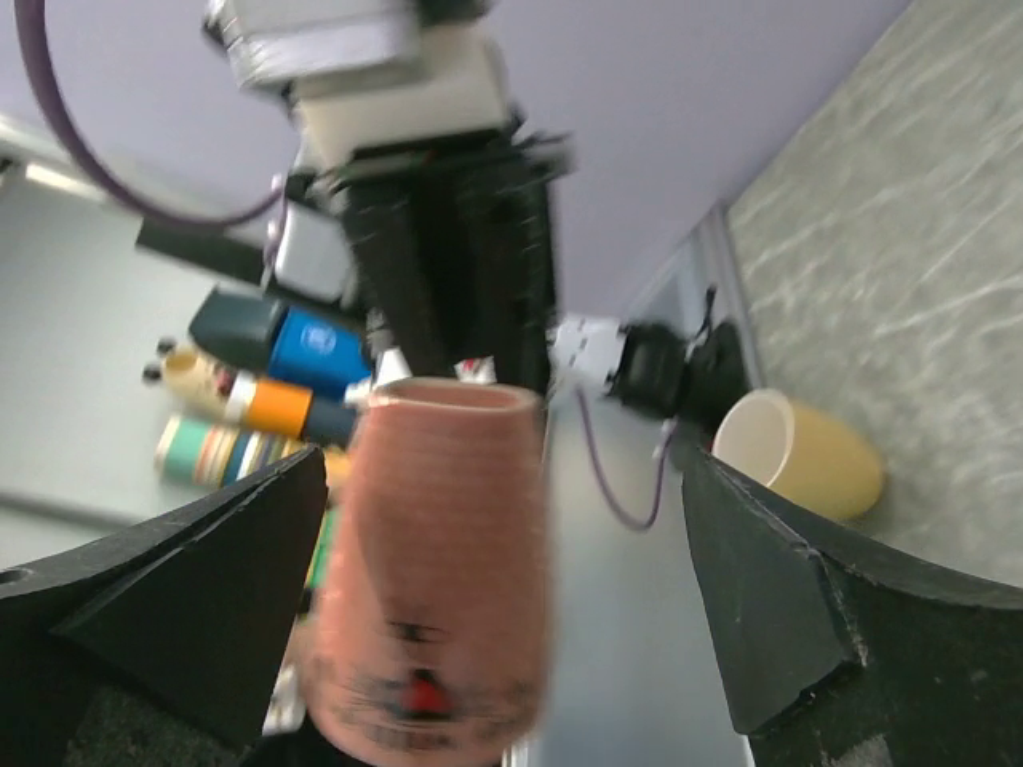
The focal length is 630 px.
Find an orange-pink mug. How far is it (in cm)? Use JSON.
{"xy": [427, 655], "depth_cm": 14.8}
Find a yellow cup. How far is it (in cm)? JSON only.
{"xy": [779, 440], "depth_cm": 45.5}
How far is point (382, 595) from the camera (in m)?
0.149
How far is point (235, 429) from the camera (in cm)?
263.7
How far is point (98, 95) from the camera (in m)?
0.752
